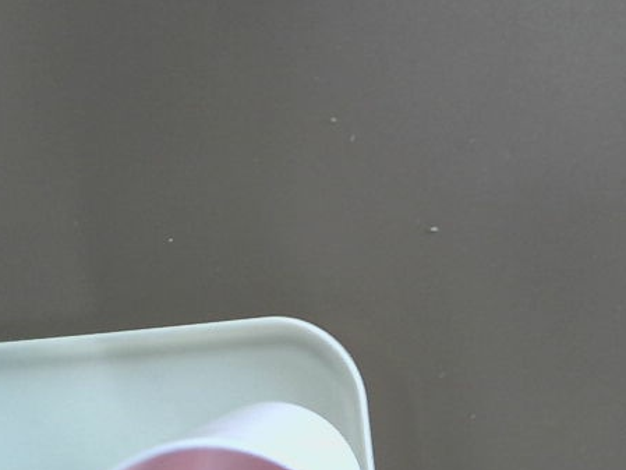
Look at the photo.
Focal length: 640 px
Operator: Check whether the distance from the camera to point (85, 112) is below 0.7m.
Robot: Yes
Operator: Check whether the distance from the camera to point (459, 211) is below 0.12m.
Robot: No
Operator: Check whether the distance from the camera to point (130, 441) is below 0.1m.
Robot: No
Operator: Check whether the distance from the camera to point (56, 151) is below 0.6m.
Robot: Yes
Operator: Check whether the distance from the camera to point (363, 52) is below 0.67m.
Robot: Yes
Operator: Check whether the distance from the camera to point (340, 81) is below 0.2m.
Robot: No
